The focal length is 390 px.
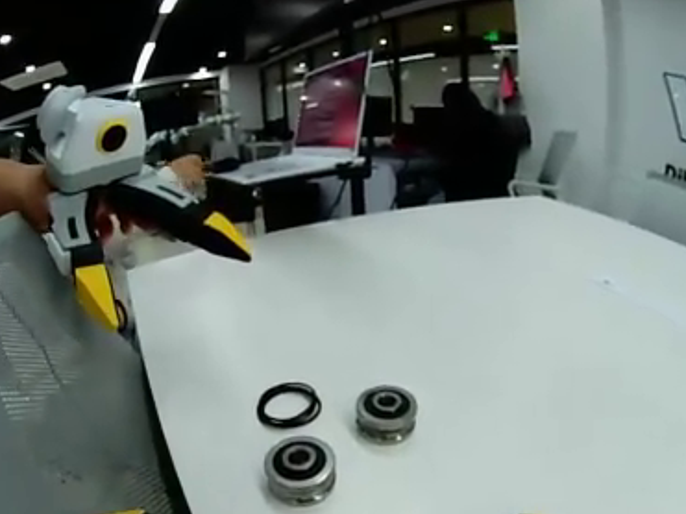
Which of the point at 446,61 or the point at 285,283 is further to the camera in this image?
the point at 446,61

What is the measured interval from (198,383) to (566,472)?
291mm

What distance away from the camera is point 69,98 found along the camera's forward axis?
223 millimetres

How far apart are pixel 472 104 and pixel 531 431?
206.8cm

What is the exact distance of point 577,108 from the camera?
1.789 meters

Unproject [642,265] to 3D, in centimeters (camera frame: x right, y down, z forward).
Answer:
(56.5, -1.2, 58.3)

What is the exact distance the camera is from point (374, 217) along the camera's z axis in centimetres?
80.7

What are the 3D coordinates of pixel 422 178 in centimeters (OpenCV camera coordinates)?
(41.8, -42.4, 202.4)

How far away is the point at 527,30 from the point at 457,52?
1.085m

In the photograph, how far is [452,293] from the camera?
0.459 metres

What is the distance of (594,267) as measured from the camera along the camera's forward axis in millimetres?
555

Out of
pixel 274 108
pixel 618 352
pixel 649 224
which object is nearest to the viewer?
pixel 618 352

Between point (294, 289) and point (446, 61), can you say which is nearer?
point (294, 289)

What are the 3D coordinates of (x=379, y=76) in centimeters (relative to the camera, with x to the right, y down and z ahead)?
(37.7, -185.7, 368.9)

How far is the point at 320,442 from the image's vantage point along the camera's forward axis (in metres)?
0.214

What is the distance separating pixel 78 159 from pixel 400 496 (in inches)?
12.15

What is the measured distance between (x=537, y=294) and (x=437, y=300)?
140 mm

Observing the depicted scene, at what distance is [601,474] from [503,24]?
10.801 feet

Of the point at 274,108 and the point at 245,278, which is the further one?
the point at 274,108

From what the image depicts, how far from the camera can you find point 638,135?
155.9 centimetres

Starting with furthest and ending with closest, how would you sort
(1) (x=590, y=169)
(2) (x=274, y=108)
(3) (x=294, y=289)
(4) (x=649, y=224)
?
(2) (x=274, y=108) → (1) (x=590, y=169) → (4) (x=649, y=224) → (3) (x=294, y=289)

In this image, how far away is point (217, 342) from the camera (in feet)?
1.180

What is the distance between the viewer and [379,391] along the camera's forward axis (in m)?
0.259
